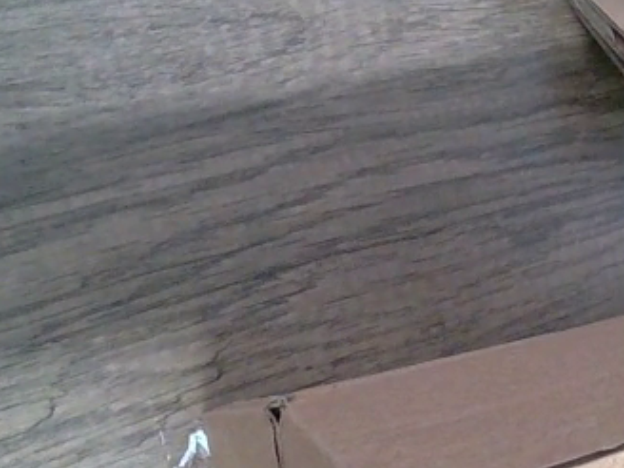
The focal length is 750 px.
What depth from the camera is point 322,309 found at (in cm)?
22.3

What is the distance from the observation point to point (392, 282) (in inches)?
9.07

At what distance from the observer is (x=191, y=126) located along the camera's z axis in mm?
225

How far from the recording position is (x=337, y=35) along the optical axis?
24.3 centimetres

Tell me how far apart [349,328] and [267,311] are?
25 mm

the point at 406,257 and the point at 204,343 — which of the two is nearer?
the point at 204,343

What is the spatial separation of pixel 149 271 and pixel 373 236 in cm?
6.8

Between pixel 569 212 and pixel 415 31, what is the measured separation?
80mm

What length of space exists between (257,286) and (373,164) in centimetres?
5.4

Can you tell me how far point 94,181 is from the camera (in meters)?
0.214

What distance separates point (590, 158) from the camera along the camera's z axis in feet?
0.848

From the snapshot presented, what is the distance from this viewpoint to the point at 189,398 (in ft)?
0.682

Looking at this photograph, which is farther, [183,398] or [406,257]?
[406,257]

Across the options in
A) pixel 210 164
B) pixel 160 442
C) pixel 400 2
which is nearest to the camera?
pixel 160 442

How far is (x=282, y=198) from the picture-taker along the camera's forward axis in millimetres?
227

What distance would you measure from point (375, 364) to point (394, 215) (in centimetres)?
4.7

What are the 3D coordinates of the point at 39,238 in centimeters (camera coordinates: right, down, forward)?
(-7.3, 0.2, 20.8)

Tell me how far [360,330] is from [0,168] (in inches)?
4.32

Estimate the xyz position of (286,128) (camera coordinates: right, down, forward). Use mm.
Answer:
(-7, -32, 232)

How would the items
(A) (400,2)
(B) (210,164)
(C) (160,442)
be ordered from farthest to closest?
(A) (400,2) → (B) (210,164) → (C) (160,442)

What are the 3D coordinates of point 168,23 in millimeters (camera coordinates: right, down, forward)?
(-42, -62, 230)

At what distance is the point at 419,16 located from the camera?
0.253 metres
